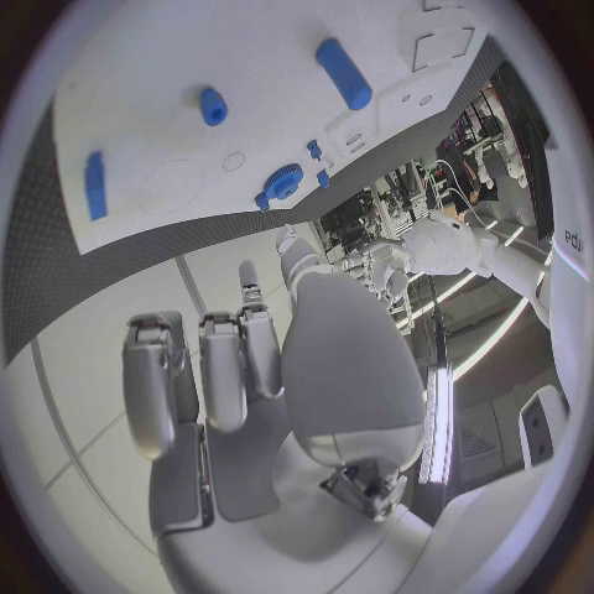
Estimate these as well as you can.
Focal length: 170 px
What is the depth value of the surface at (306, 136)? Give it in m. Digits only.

0.160

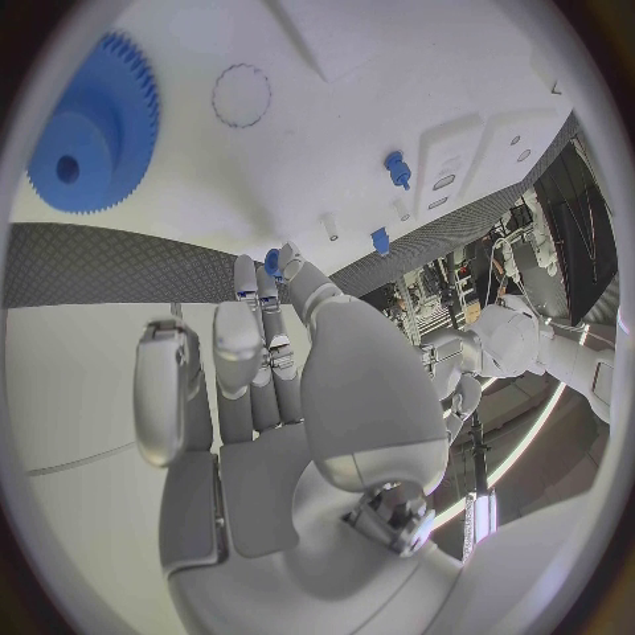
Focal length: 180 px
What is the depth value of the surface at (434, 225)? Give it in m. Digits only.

0.249

